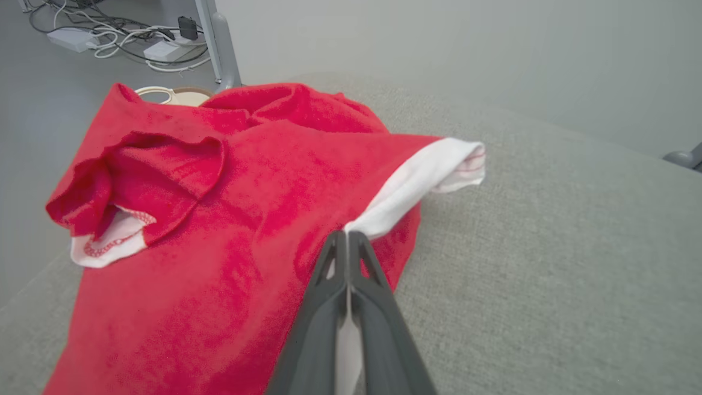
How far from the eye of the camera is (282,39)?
0.691 metres

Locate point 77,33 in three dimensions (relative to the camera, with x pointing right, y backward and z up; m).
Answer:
(-1.085, -1.168, 0.654)

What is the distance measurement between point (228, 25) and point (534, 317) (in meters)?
0.846

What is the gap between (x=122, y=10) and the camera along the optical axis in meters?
1.415

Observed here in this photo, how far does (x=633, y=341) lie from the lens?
12.7 centimetres

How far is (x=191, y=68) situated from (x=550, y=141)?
116.2cm

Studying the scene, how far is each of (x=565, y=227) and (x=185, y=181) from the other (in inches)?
8.30

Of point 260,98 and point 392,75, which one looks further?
point 392,75

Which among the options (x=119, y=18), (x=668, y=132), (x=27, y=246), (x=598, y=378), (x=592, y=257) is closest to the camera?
(x=598, y=378)

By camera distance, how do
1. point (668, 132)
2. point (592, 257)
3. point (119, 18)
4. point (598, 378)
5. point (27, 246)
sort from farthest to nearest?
point (119, 18) > point (27, 246) > point (668, 132) > point (592, 257) > point (598, 378)

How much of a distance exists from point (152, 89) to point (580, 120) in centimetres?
85.1

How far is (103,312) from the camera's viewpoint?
0.385 ft

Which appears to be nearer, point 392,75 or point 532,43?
point 532,43

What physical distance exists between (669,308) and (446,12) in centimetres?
52.7

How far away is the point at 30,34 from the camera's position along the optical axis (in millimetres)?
1207

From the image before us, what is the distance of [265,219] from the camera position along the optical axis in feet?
0.426

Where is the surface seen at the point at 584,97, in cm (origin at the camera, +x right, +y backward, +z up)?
(39.9, -50.1, 17.2)

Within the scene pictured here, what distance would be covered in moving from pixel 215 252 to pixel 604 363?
0.178 meters

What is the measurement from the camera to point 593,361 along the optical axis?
120 mm

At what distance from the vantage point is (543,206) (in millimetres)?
185

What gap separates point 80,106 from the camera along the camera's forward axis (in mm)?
885

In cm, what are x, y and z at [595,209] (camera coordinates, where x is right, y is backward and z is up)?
(15.9, -18.7, -0.7)
